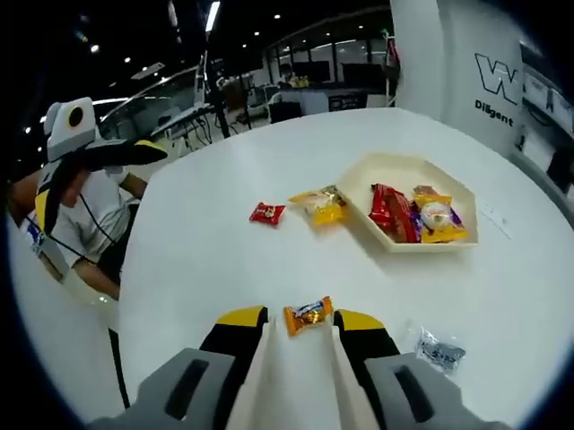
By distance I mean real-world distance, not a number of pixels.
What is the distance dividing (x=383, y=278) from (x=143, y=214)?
1.472ft

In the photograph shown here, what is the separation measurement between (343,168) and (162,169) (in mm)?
551

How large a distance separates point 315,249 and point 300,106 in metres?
2.582

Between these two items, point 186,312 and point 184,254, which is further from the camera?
point 184,254

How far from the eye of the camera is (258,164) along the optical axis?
37.8 centimetres

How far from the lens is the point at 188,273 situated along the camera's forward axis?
0.198 metres

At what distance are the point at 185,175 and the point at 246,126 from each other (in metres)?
3.673

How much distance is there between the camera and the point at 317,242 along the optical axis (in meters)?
0.215

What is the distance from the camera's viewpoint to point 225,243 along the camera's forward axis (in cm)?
22.8

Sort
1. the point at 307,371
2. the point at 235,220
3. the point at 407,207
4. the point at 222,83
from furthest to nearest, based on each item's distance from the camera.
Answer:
1. the point at 222,83
2. the point at 235,220
3. the point at 407,207
4. the point at 307,371

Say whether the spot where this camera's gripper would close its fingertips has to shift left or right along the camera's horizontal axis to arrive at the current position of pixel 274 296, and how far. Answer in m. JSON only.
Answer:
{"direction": "left", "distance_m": 0.033}

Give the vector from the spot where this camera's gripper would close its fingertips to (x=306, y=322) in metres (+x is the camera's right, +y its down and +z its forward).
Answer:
(-0.004, 0.028, 0.017)

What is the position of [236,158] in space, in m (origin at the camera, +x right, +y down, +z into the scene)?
(-0.149, -0.160, 0.423)

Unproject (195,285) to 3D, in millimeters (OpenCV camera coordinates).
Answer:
(-118, 70, 186)

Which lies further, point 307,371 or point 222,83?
point 222,83

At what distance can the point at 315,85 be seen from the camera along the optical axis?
7.035 ft

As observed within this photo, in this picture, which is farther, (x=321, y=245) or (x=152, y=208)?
(x=152, y=208)

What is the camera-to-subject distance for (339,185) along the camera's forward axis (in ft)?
0.807

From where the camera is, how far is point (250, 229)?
24.1 centimetres

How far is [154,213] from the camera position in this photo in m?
0.306

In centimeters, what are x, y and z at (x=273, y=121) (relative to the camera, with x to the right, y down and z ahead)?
(-37.0, -153.0, 251.3)

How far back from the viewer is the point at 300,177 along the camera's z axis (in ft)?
1.045

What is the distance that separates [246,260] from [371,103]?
2552 millimetres

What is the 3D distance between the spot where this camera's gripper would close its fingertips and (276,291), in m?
0.058

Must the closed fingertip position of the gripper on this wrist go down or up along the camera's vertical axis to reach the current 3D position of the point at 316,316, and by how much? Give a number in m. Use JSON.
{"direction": "down", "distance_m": 0.023}

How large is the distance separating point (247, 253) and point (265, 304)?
0.068 meters

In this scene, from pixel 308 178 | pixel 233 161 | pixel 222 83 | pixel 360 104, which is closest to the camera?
pixel 308 178
